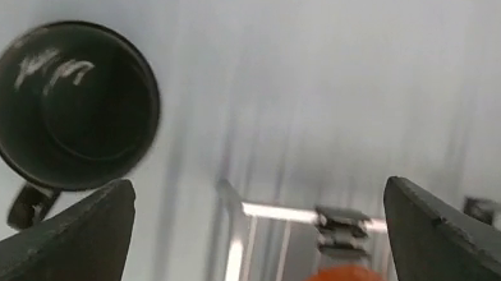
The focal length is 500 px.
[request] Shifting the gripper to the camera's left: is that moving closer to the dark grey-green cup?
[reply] yes
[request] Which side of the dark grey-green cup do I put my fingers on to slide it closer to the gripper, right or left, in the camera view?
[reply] left
